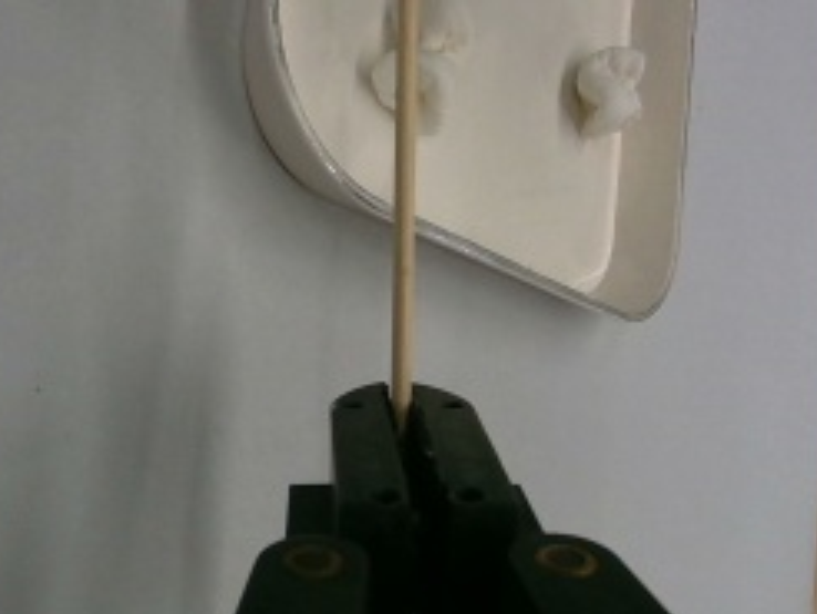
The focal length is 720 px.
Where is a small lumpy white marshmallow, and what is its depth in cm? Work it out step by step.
Location: (612, 71)
Edges: (609, 48), (609, 134)
Size in pixels = 134 - 48 = 86 px
Physical size ≈ 2.4 cm
Distance from the camera = focal length * physical size / size in pixels = 720 * 2.4 / 86 = 20.1 cm
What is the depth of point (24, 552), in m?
0.11
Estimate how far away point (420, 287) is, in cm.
16.7
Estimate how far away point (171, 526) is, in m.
0.12
